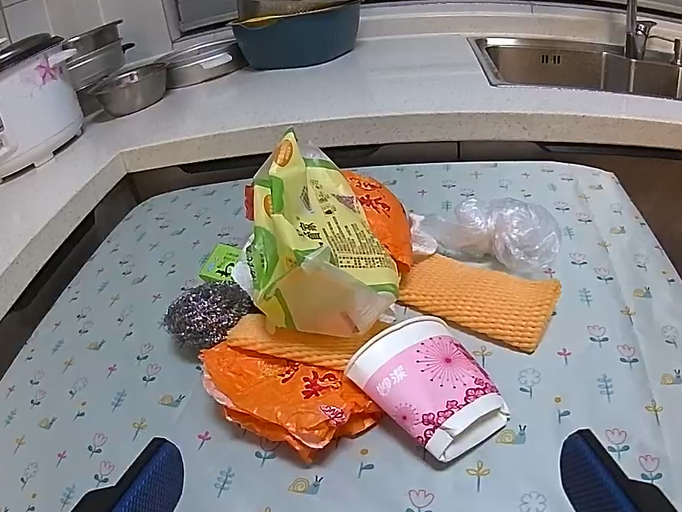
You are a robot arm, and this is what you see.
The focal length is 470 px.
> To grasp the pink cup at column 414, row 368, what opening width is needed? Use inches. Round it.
Roughly 4 in
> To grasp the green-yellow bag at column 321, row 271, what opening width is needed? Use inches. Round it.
Roughly 4 in
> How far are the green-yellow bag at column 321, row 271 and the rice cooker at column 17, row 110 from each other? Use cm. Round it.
Roughly 71 cm
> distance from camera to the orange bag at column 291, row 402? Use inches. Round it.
Roughly 11 in
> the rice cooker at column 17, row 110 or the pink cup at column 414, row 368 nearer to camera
The pink cup
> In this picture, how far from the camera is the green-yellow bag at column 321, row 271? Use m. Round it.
Roughly 0.27 m
